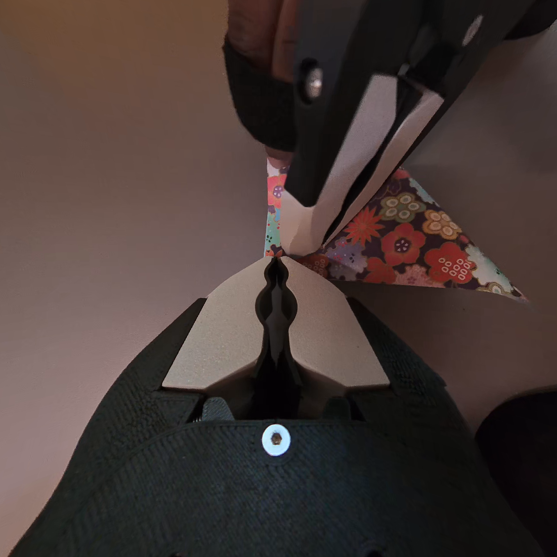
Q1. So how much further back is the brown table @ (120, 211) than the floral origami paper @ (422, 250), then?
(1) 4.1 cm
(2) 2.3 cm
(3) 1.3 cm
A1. (1)

